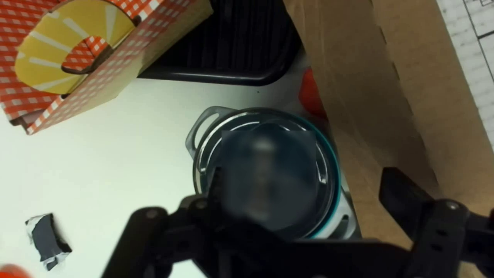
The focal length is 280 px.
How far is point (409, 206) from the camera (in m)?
0.130
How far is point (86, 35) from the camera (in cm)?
16.9
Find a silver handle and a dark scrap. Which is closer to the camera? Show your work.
Silver handle: at (196, 126), depth ≈ 23.3 cm
Dark scrap: at (48, 239), depth ≈ 38.7 cm
Depths: 23.3 < 38.7
Closer to the camera: silver handle
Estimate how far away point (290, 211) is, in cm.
20.9
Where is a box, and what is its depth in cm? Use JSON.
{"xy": [386, 116], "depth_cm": 17.0}
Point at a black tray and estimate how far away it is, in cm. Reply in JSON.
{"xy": [239, 43], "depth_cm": 28.2}
